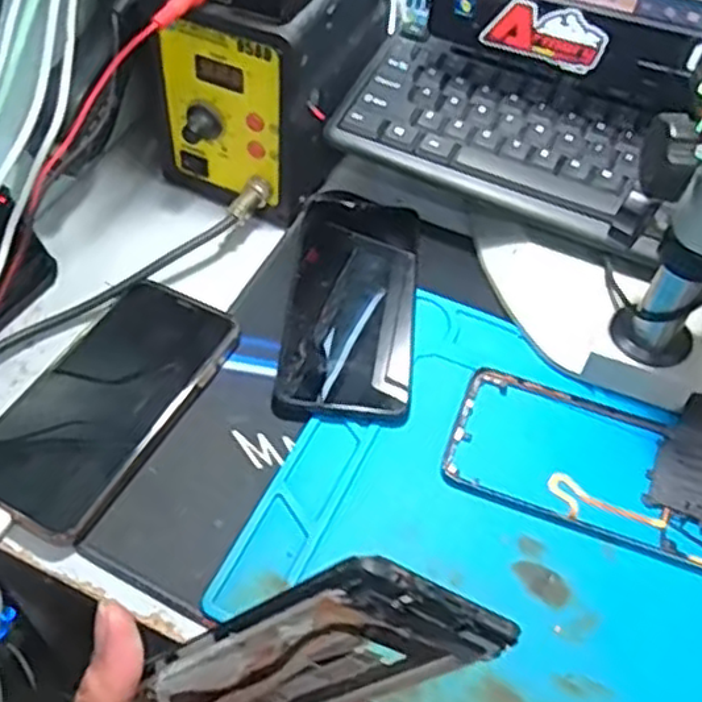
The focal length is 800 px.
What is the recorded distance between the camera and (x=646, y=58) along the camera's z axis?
1.511 ft

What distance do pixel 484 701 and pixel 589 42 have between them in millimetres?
359

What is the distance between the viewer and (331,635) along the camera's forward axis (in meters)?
0.26

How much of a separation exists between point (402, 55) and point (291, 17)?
13.0 cm

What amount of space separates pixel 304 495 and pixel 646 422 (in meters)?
0.19

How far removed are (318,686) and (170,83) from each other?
1.164 feet

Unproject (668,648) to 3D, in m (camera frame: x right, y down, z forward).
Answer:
(0.144, 0.135, 0.371)

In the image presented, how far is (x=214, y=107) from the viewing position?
1.584 ft

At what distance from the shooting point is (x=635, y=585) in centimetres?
38.8

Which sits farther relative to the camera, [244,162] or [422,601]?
[244,162]

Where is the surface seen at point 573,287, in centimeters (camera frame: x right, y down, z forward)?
(13.1, -3.7, 47.4)

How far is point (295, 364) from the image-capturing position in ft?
1.47

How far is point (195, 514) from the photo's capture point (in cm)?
39.9

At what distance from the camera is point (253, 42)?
17.27 inches

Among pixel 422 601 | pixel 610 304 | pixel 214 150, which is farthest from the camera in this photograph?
pixel 214 150

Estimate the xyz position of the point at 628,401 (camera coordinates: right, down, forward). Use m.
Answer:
(0.153, 0.027, 0.447)

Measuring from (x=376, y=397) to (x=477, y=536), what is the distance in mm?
91

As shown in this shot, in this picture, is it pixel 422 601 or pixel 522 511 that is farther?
pixel 522 511

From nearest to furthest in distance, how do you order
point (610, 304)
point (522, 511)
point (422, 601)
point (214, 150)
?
point (422, 601)
point (522, 511)
point (610, 304)
point (214, 150)

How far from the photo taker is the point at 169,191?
54.1 centimetres

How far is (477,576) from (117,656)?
0.18 meters

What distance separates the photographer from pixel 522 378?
1.490ft
